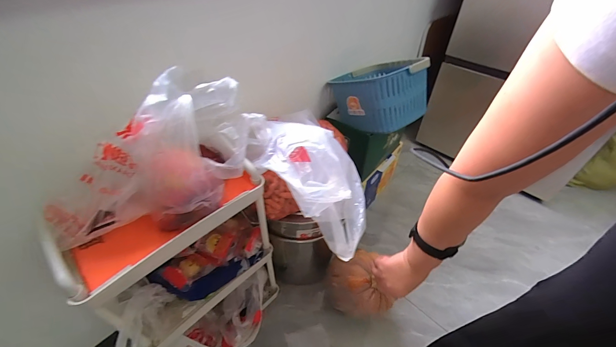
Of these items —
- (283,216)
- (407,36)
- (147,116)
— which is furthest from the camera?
(407,36)

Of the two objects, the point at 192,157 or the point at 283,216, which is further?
the point at 283,216

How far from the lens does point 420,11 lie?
1.111 m

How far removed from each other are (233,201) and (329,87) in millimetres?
600

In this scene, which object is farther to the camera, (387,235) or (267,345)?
(387,235)

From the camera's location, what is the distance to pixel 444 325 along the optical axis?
0.835 metres

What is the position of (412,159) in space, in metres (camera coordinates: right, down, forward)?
(0.527, -0.070, 1.369)

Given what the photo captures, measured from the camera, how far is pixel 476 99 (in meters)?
1.306

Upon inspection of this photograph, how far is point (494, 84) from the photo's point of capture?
127.9cm

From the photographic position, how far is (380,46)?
1.102m

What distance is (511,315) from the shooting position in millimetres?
530

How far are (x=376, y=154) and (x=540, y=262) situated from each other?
705 mm

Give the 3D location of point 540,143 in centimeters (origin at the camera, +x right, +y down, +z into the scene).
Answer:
(19.5, -2.5, 22.8)

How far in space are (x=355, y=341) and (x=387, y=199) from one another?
62.5cm

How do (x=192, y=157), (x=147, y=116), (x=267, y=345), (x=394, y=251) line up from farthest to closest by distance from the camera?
(x=394, y=251) > (x=267, y=345) > (x=192, y=157) > (x=147, y=116)

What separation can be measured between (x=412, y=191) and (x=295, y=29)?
86.9 cm

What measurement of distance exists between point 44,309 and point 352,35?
1.131m

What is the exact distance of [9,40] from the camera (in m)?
0.418

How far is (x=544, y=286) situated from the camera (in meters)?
0.482

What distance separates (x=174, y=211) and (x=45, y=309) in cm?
47.4

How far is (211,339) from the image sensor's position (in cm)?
69.2

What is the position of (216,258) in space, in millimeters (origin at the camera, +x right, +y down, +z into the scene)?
(-216, 201, 644)

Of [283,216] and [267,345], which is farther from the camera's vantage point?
[267,345]
